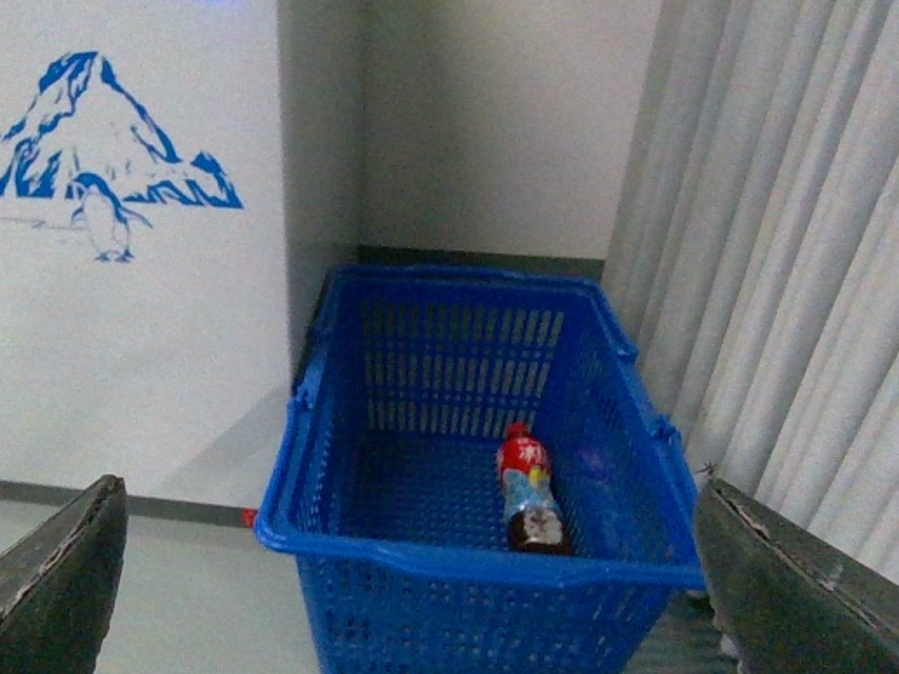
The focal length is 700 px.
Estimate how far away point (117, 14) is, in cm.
51.6
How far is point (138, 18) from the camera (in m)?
0.52
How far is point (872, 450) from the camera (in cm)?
49.4
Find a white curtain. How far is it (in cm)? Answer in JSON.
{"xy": [783, 219], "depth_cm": 57.7}
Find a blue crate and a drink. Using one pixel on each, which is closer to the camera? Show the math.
Blue crate: pixel (479, 621), depth ≈ 57.1 cm
Drink: pixel (531, 487), depth ≈ 78.2 cm
Comparison: 57.1 < 78.2
Closer to the camera: blue crate
